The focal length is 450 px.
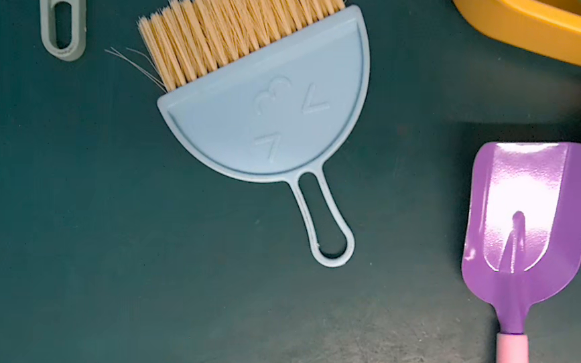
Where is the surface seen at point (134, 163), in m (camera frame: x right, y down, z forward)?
(-0.088, -0.007, 0.279)

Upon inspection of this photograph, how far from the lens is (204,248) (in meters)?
0.273

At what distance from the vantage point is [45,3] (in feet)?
0.908

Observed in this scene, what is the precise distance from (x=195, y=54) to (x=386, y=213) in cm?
13.6

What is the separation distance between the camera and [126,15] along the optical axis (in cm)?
27.9

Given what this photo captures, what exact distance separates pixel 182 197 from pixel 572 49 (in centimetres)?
22.4

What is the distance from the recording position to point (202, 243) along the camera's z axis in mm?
273

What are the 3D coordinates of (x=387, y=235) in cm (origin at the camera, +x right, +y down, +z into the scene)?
(5.8, 3.1, 26.0)

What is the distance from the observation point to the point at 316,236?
26.2 cm

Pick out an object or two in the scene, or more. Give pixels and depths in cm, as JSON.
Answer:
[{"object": "green mat", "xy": [60, 347], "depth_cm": 28.4}, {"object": "light blue dustpan", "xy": [267, 116], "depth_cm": 26.3}]

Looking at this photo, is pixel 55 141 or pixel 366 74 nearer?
pixel 366 74

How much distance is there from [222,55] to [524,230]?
0.190 metres

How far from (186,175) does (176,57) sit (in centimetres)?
6.1

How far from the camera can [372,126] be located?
26.2cm

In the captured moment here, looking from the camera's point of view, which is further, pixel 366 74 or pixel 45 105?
pixel 45 105

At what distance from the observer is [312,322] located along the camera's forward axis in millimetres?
264

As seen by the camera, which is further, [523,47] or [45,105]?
[45,105]

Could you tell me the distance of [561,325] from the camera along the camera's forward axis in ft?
0.807
